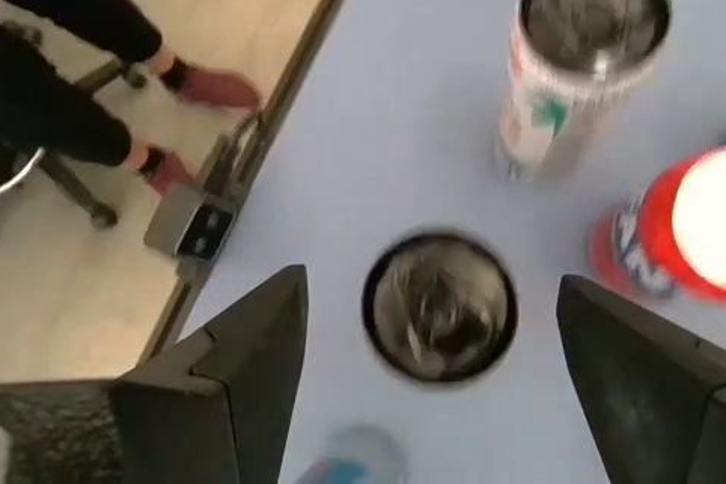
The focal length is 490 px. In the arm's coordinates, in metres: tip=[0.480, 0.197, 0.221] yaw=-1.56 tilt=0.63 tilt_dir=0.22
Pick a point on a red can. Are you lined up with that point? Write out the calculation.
Red can: at (717, 234)
Spot straight below the gripper: (451, 314)
Error right in the picture ≈ 0.103 m
Error up in the picture ≈ 0.030 m
Picture right, in the arm's axes = (cos(yaw), sin(yaw)) = (cos(-1.56), sin(-1.56)) = (0.011, -1.000)
Picture up, in the arm's axes = (-sin(yaw), cos(yaw)) = (1.000, 0.011)
Move = error right × picture right + error up × picture up = 0.103 × (0.011, -1.000) + 0.030 × (1.000, 0.011) = (0.031, -0.103) m
New position = tip + move = (0.480, 0.197) + (0.031, -0.103) = (0.511, 0.094) m
Distance to move = √(0.031² + (-0.103)²) = 0.108 m
Lined up (within 0.02 m)? 0.108 ≥ 0.02, so no
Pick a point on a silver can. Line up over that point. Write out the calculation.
Silver can: at (591, 24)
Spot straight below the gripper: (451, 314)
Error right in the picture ≈ 0.055 m
Error up in the picture ≈ 0.103 m
Picture right, in the arm's axes = (cos(yaw), sin(yaw)) = (cos(-1.56), sin(-1.56)) = (0.011, -1.000)
Picture up, in the arm's axes = (-sin(yaw), cos(yaw)) = (1.000, 0.011)
Move = error right × picture right + error up × picture up = 0.055 × (0.011, -1.000) + 0.103 × (1.000, 0.011) = (0.104, -0.054) m
New position = tip + move = (0.480, 0.197) + (0.104, -0.054) = (0.584, 0.143) m
Distance to move = √(0.104² + (-0.054)²) = 0.117 m
Lined up to begin with (within 0.02 m)? 0.117 ≥ 0.02, so no
